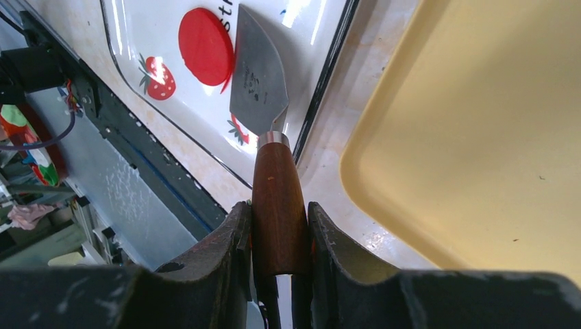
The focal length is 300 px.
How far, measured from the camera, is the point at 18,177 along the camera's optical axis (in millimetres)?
2759

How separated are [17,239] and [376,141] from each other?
6.031 meters

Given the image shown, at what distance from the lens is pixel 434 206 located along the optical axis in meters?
0.193

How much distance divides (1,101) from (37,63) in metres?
0.072

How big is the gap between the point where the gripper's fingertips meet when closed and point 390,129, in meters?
0.089

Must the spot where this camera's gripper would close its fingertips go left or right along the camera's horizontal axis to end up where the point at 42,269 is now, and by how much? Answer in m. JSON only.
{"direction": "left", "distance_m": 0.025}

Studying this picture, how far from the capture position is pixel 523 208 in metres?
0.160

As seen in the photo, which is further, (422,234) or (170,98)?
(170,98)

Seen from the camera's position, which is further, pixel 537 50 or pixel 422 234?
pixel 422 234

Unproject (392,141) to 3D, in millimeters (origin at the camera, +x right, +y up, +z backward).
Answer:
(66, 16, -190)

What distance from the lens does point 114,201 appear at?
2.152 ft

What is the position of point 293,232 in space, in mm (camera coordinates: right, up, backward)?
(1, -27, -121)

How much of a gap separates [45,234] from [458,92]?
6.232 metres

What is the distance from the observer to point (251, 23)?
20.9cm

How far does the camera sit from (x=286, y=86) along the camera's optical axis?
221 millimetres

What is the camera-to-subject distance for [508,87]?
0.141m

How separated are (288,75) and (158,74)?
17.9cm

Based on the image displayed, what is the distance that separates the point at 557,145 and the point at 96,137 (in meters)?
0.630

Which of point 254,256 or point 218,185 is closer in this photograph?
point 254,256

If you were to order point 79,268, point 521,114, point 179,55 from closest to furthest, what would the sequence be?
point 79,268 → point 521,114 → point 179,55

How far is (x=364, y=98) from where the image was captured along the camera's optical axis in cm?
19.1

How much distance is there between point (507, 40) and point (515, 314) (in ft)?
0.480

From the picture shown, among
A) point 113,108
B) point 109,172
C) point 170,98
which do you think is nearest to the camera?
point 170,98

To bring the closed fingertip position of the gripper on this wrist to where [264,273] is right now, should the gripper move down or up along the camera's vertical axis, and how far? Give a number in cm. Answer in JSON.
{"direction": "down", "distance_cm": 1.9}

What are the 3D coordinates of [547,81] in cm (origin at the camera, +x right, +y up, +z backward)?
(11.5, 3.8, -13.1)

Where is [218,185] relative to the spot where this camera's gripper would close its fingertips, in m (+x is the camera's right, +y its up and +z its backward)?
(-0.084, -0.002, -0.209)

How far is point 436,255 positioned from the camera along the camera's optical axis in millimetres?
203
